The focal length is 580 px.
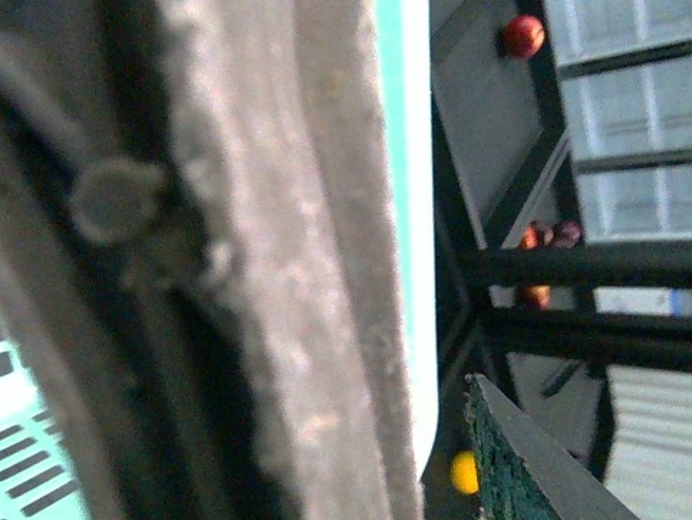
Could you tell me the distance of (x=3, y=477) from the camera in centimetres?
26.6

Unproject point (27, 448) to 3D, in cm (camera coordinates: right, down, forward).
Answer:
(-16.0, 9.5, 28.4)

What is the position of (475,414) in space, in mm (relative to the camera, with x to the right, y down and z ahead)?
(21, 25, 94)

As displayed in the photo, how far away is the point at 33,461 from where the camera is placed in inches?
10.86

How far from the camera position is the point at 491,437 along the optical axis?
0.290 feet

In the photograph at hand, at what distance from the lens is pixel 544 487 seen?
73 millimetres

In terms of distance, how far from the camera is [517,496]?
8.1 centimetres

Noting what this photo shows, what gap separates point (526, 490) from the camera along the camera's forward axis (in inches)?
3.08

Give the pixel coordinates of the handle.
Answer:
(316, 276)

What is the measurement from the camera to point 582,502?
0.228 feet

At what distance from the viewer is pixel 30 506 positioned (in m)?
0.253
